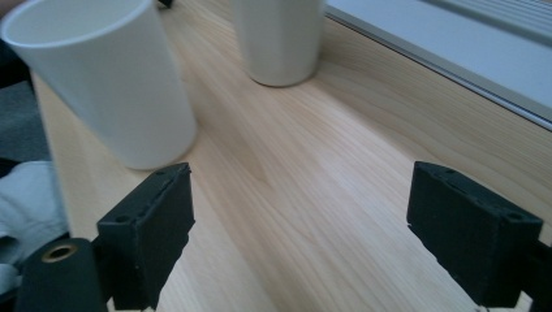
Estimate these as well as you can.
<question>how far apart the lidded cup at 280,39 and the point at 26,40
In cm, please.</question>
<answer>15.1</answer>
<question>how far apart the point at 218,89 and the point at 202,31
In cm, please.</question>
<answer>11.3</answer>
<question>how far apart the point at 538,17 and the point at 441,157
In cm, please.</question>
<answer>19.6</answer>
<question>how far apart the point at 527,137 and the point at 69,185
In cm, please.</question>
<answer>33.2</answer>
<question>Identify whichever of the lidded cup at 280,39 and the point at 538,17 lies farther from the camera.</question>
<answer>point at 538,17</answer>
